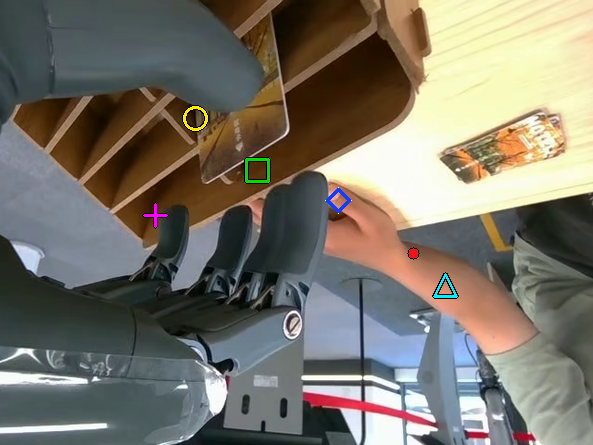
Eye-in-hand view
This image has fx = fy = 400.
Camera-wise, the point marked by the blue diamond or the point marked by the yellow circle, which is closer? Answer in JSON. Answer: {"answer": "point marked by the yellow circle"}
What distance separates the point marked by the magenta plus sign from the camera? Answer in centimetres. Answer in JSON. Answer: {"answer_cm": 24.6}
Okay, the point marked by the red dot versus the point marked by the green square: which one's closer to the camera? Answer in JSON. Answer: {"answer": "point marked by the green square"}
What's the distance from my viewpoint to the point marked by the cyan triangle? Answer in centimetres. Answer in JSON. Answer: {"answer_cm": 50.2}
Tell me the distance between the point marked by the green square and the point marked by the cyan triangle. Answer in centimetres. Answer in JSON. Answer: {"answer_cm": 38.9}
